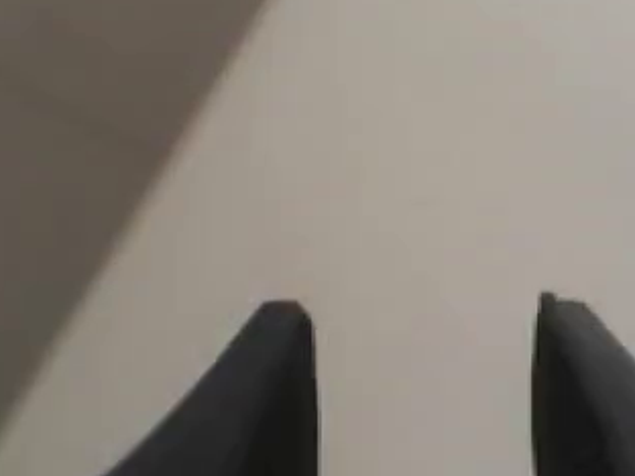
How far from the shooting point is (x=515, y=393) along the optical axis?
1.114 ft

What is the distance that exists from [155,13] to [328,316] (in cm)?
37.9

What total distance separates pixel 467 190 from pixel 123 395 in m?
0.190

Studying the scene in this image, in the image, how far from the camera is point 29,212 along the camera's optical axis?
75.3 centimetres

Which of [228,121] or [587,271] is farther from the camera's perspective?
[228,121]

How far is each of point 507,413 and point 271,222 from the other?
0.529 feet

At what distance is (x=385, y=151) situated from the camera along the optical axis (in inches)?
16.97

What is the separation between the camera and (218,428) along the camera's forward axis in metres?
0.091

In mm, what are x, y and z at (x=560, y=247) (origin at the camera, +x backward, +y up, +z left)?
(-350, -4, -86)

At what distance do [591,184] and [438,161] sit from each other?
0.242 ft

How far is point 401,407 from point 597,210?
9.9 centimetres

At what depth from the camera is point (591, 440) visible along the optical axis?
8.8cm

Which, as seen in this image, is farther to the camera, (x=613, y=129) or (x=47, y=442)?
(x=47, y=442)

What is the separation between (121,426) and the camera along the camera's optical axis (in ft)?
1.537

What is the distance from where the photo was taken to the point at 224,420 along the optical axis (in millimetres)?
92

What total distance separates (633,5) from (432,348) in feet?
0.503

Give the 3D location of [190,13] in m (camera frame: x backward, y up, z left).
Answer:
(-0.728, 0.164, 0.093)

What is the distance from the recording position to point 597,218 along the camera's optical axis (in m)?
0.345

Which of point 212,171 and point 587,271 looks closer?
point 587,271

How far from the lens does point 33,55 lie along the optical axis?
69.0 centimetres

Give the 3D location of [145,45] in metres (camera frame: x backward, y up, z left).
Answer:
(-0.725, 0.139, 0.124)
